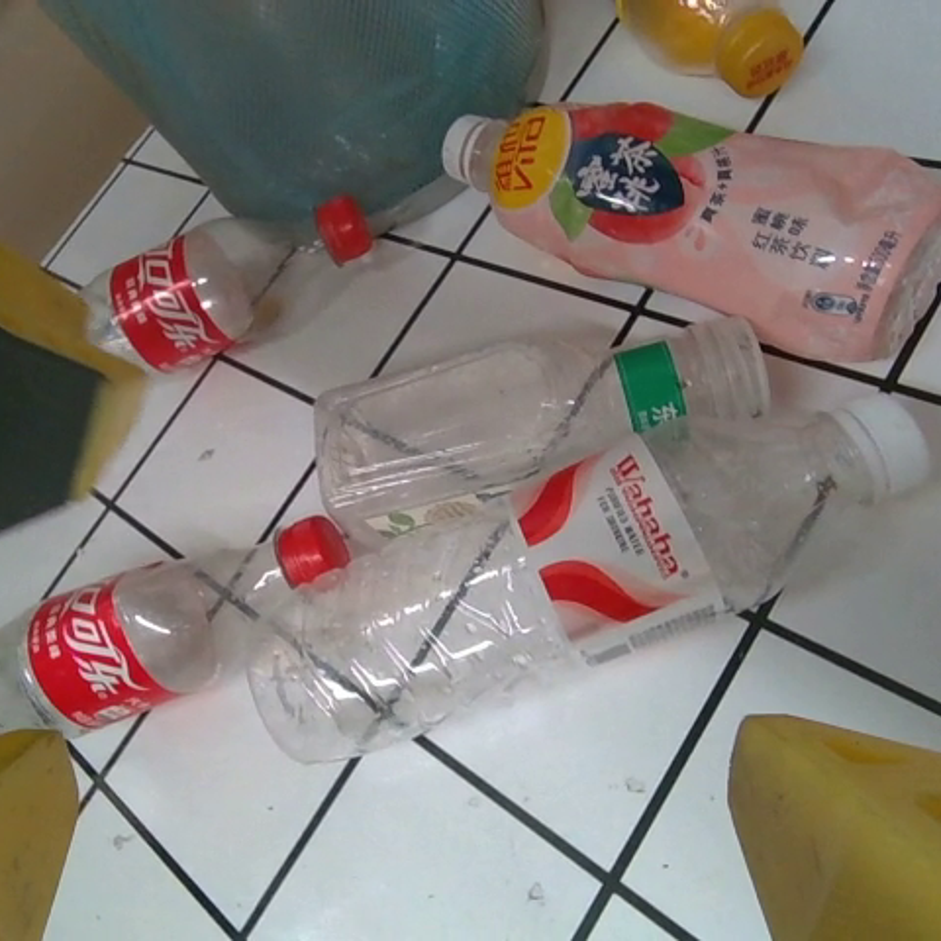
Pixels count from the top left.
Give the along-axis distance from the fingertip plane to the yellow-labelled bottle at <740, 40>. Tell me briefly. -> That'd be 300 mm.
Where do I need to move, side to side and up and down, to be pointing at the yellow-labelled bottle at <740, 40>? Tell me briefly. -> Shift it 147 mm to the right and 93 mm up.
